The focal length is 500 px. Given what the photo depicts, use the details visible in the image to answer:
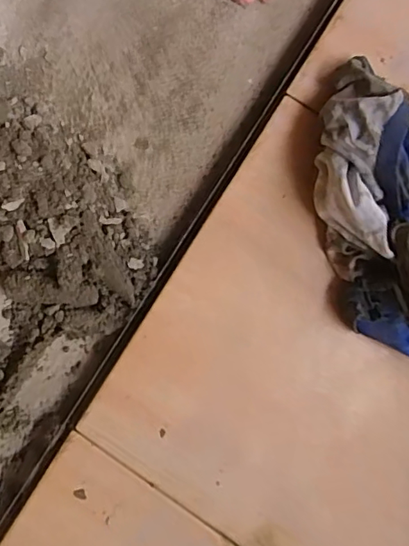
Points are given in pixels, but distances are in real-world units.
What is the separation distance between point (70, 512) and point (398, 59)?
22.39 inches

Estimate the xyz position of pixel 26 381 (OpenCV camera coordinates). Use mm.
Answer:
(-179, 104, 499)

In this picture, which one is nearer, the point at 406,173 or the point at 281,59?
the point at 406,173

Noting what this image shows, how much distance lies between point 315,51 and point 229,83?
97 millimetres

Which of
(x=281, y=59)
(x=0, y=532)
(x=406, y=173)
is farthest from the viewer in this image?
(x=281, y=59)

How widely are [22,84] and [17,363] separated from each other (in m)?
0.293

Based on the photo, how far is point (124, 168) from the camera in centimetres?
52.7

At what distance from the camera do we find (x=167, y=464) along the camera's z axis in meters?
0.506

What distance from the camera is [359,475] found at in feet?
1.795

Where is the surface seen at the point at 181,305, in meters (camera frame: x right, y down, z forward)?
(-0.028, 0.026, 0.513)

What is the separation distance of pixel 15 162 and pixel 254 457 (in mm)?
362

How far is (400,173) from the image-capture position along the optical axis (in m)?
0.517

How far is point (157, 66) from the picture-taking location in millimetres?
537

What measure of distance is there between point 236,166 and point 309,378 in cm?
21.8

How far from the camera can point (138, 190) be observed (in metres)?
0.533

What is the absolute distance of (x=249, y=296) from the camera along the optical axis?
1.751 ft

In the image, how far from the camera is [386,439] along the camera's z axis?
554 millimetres

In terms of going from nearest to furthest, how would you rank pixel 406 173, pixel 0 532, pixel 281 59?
1. pixel 0 532
2. pixel 406 173
3. pixel 281 59

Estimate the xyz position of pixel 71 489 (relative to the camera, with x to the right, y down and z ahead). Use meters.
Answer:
(-0.126, 0.190, 0.481)

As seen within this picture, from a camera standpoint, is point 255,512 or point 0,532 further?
point 255,512

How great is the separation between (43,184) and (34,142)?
0.053 metres

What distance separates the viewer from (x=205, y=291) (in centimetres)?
52.0
